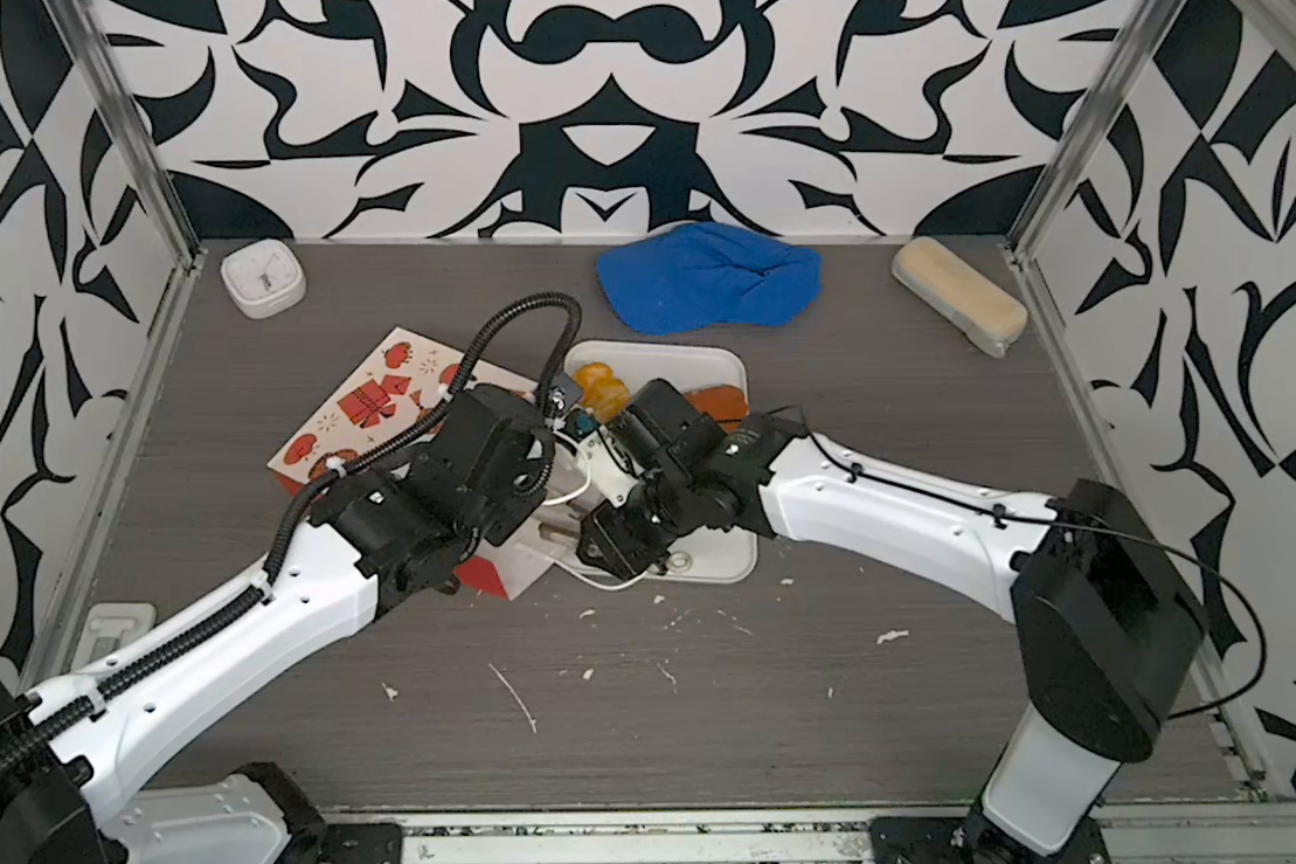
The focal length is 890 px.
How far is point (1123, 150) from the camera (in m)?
1.080
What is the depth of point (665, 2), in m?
1.006
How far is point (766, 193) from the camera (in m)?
1.215
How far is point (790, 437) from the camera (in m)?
0.630
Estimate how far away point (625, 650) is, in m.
0.874
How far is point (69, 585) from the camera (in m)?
0.972
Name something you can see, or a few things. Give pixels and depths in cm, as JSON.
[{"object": "yellow fake croissant bread", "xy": [598, 382], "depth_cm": 102.7}, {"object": "blue cloth cap", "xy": [699, 272], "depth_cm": 115.0}, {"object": "white square analog clock", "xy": [265, 280], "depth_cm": 114.3}, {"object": "beige sponge block", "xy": [993, 320], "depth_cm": 111.4}]
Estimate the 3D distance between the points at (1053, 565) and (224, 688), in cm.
44.5
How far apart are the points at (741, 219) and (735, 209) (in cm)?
1.8
